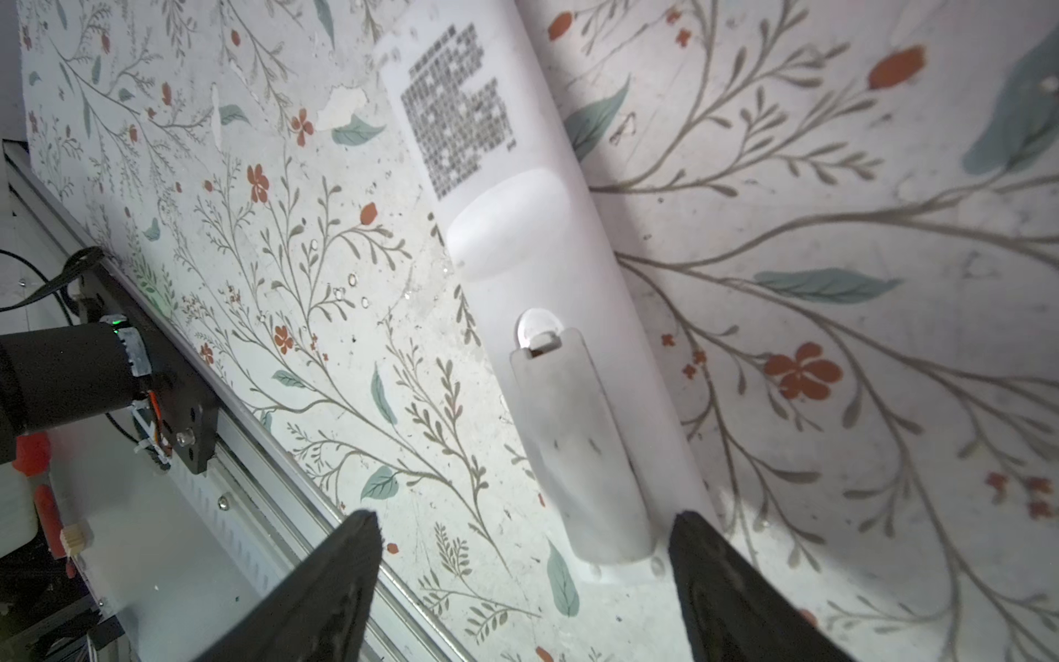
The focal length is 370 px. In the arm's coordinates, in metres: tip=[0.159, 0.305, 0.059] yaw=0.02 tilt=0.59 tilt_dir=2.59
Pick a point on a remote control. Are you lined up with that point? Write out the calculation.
Remote control: pixel (533, 246)
Going straight down, the gripper lands at: (555, 491)
Error right in the picture ≈ -0.008 m
Error up in the picture ≈ 0.068 m
Picture right, in the arm's axes = (cos(yaw), sin(yaw)) = (cos(0.02), sin(0.02)) = (1.000, 0.020)
Picture up, in the arm's axes = (-sin(yaw), cos(yaw)) = (-0.020, 1.000)
Move = error right × picture right + error up × picture up = -0.008 × (1.000, 0.020) + 0.068 × (-0.020, 1.000) = (-0.009, 0.068) m
Target = tip + move = (0.159, 0.305) + (-0.009, 0.068) = (0.150, 0.373) m
Length of the move = √((-0.009)² + 0.068²) = 0.069 m
Lined up (within 0.02 m)? 0.069 ≥ 0.02, so no
